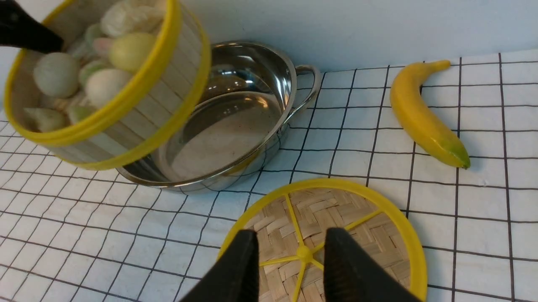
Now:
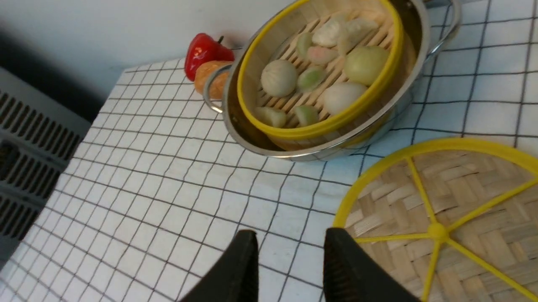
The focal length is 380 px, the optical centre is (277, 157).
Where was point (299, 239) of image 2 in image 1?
[184, 274]
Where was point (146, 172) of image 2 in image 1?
[20, 213]
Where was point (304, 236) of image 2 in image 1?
[189, 271]
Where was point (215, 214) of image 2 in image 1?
[97, 255]
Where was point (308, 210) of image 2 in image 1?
[195, 246]
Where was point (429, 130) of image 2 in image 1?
[304, 172]
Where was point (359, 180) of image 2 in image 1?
[244, 215]
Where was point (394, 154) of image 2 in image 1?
[274, 191]
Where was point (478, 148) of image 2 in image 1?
[339, 185]
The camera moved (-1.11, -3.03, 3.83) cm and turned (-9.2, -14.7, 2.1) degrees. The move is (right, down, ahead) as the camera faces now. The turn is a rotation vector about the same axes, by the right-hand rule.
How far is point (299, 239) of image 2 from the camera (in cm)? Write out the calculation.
In image 1: (184, 274)
Lens distortion: small
Corrected for the turn = (184, 274) rotated by (9.2, 14.7, -2.1) degrees = (288, 209)
Disparity in y = 209 - 239 = -30 px
Pixels from centre = 209 - 157 = 52 px
Depth = (focal length * move down - pixels from centre * move ahead) / disparity = (380 * (-3.03) - 52 * 3.83) / (-30) = (-1151.4 - 199.16) / (-30) = -1350.56 / (-30) = 45.0 cm
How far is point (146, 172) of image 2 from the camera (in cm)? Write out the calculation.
In image 1: (20, 213)
Lens distortion: small
Corrected for the turn = (20, 213) rotated by (9.2, 14.7, -2.1) degrees = (146, 155)
Disparity in y = 155 - 172 = -17 px
Pixels from centre = 155 - 157 = -2 px
Depth = (focal length * move down - pixels from centre * move ahead) / disparity = (380 * (-3.03) - (-2) * 3.83) / (-17) = (-1151.4 - (-7.66)) / (-17) = -1143.74 / (-17) = 67.3 cm
